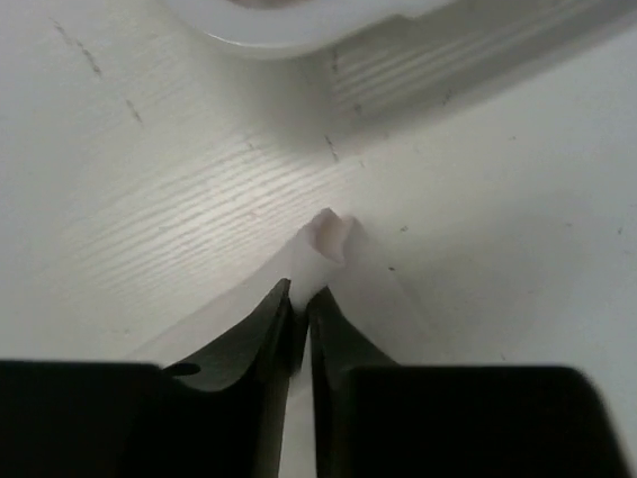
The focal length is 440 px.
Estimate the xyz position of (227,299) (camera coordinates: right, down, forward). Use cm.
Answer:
(-4.6, 3.1, 22.6)

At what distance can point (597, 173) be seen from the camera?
0.736 feet

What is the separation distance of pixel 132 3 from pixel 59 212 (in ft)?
0.374

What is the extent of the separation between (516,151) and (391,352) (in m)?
0.122

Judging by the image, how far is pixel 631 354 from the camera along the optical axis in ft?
0.734

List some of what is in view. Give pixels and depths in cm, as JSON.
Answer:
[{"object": "basket", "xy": [299, 27], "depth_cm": 12.3}]

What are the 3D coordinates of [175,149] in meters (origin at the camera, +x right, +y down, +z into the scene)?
(-0.074, -0.046, 0.227)

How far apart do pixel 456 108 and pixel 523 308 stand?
109 mm

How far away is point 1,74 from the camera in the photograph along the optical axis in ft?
0.747

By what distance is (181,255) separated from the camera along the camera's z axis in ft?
0.743

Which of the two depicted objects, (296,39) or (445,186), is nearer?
(296,39)

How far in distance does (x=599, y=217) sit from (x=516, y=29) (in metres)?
0.106

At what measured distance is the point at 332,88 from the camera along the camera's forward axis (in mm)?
226

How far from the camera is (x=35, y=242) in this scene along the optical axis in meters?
0.227

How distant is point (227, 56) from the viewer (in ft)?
0.742

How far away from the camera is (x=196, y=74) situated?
226 mm

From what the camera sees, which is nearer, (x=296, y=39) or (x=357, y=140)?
(x=296, y=39)
